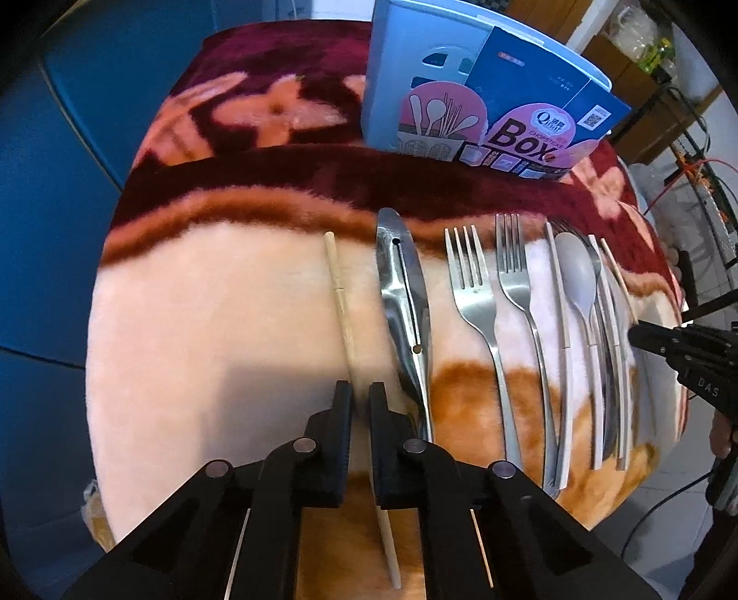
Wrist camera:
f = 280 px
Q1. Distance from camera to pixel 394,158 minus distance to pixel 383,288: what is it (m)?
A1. Approximately 0.028 metres

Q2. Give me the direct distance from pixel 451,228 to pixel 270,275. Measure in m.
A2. Approximately 0.101 metres

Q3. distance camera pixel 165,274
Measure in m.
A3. Approximately 0.127 metres

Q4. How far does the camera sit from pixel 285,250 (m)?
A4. Approximately 0.137 metres

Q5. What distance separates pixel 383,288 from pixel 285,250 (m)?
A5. Approximately 0.053 metres

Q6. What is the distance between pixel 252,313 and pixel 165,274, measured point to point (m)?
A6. Approximately 0.059 metres

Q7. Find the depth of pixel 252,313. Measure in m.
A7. Approximately 0.128 metres

